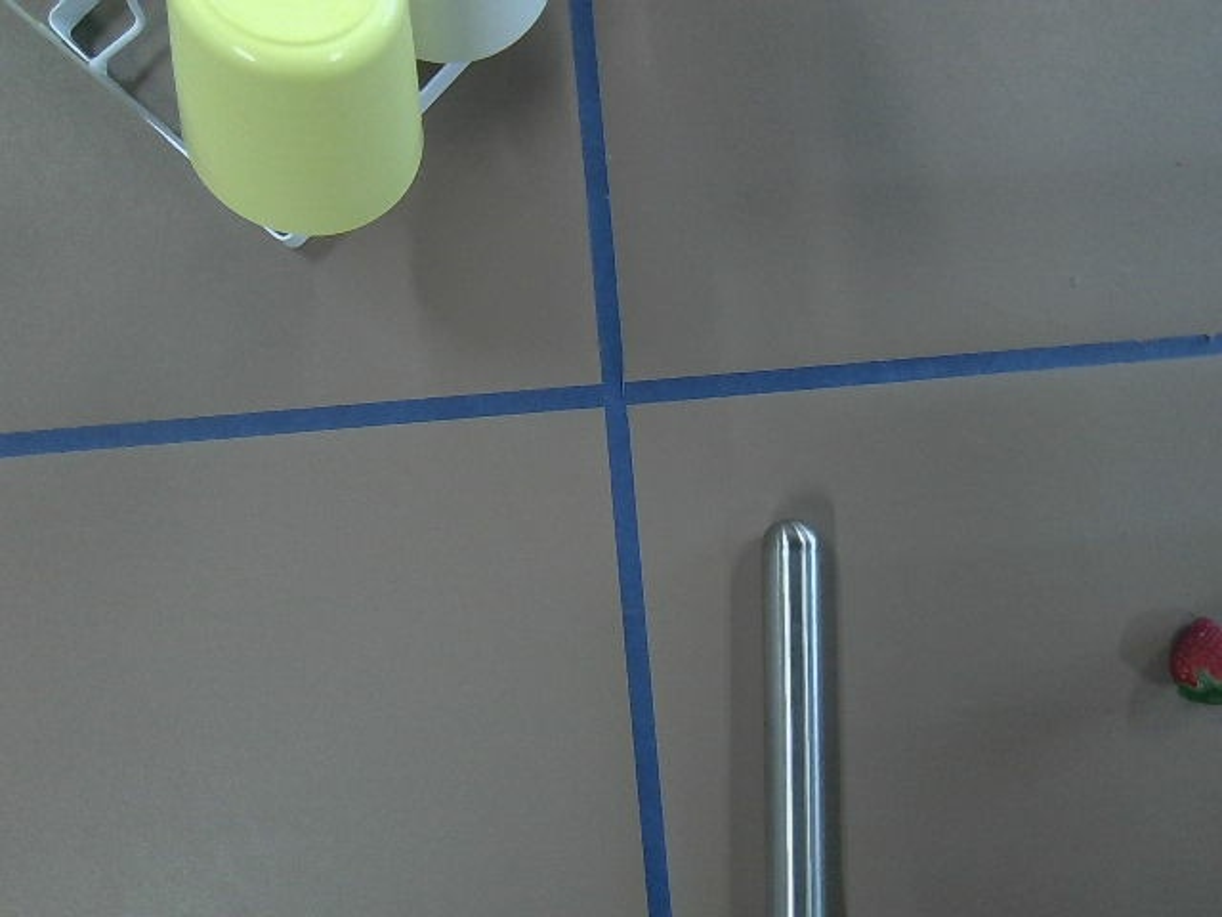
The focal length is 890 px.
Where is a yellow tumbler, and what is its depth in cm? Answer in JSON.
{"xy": [298, 90], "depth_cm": 22.6}
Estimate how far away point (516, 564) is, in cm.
37.6
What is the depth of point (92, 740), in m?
0.368
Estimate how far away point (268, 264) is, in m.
0.370
